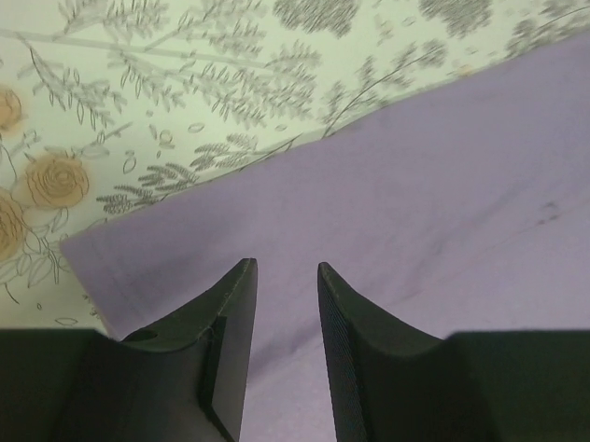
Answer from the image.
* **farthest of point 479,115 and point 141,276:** point 479,115
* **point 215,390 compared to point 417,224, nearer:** point 215,390
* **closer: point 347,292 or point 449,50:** point 347,292
